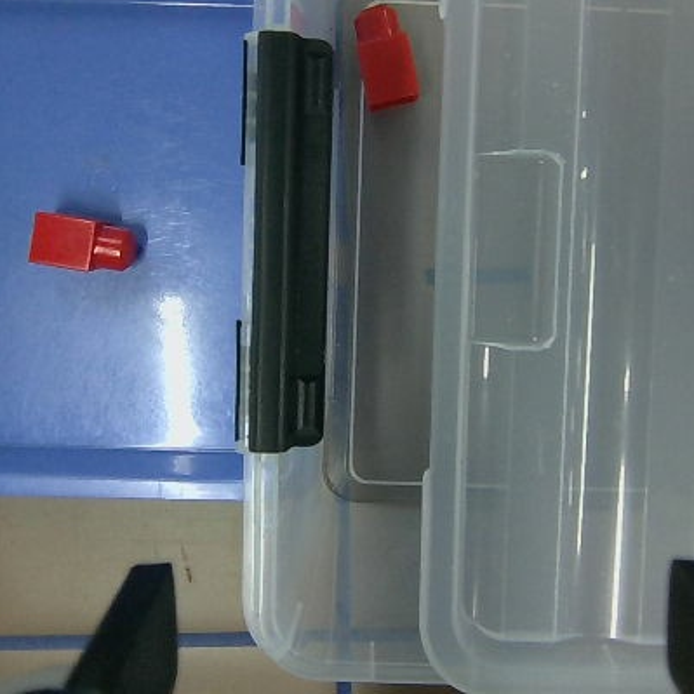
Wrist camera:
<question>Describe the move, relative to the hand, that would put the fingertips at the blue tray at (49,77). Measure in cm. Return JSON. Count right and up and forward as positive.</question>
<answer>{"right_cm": -21.0, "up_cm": 14.8, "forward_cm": 36.2}</answer>
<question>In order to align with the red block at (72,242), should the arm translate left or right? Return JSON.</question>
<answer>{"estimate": "left"}</answer>
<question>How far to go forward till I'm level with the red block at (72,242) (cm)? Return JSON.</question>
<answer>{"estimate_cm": 32.7}</answer>
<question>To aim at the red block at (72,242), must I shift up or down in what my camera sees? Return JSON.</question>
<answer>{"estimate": "up"}</answer>
